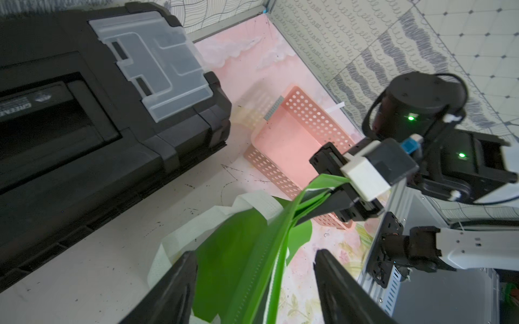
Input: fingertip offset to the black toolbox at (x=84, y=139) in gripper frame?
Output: The fingertips need to go 6.4 inches left, 1.0 inches up and 3.9 inches forward.
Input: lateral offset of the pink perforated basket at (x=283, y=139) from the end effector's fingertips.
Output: 2.9 inches right to line up with the pink perforated basket at (x=283, y=139).
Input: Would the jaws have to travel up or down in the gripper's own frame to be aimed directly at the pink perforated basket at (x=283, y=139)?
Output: For pointing at the pink perforated basket at (x=283, y=139), the required vertical shift in the gripper's own frame is down.
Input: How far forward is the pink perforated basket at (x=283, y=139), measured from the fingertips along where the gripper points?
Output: Roughly 15.6 inches ahead of the tips.
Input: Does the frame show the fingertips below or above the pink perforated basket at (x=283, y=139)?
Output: The fingertips appear below the pink perforated basket at (x=283, y=139) in the frame.
